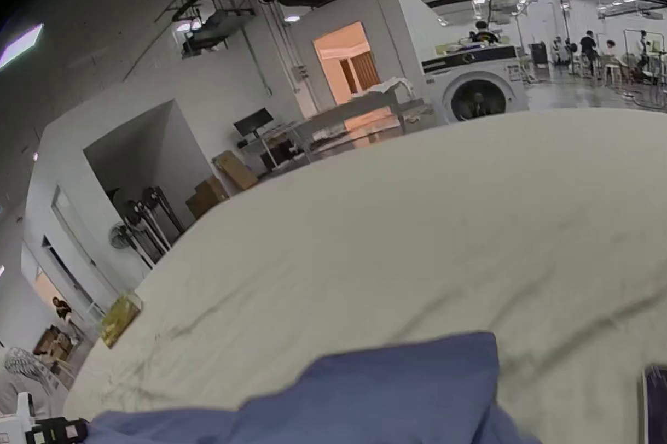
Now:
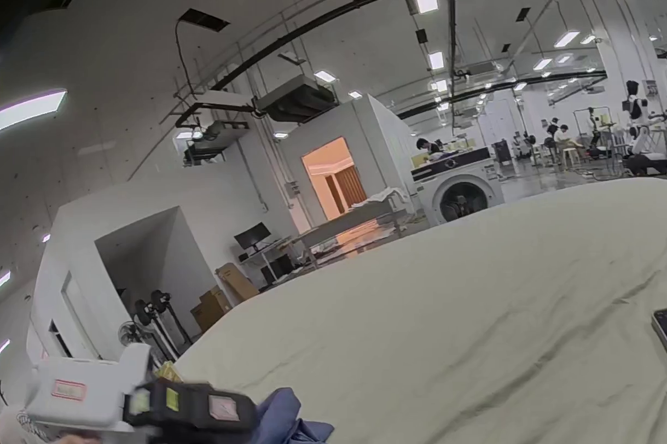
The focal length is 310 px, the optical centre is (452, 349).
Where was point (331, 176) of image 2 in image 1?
[346, 60]
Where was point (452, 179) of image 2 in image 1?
[467, 75]
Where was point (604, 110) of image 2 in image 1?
[658, 37]
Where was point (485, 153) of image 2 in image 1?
[510, 53]
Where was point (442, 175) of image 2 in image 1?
[457, 70]
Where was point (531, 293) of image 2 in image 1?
[491, 266]
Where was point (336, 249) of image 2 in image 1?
[343, 134]
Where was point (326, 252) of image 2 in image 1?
[332, 138]
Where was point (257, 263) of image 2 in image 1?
[257, 150]
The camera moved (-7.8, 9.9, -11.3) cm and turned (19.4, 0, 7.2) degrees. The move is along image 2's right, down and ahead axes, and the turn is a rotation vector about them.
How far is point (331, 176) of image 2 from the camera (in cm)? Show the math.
Same point in image 1: (346, 60)
Lens distortion: too large to triangulate
Depth ≈ 635.2 cm
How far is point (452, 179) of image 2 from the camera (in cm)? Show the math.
Same point in image 1: (467, 75)
Lens distortion: too large to triangulate
Depth ≈ 200.5 cm
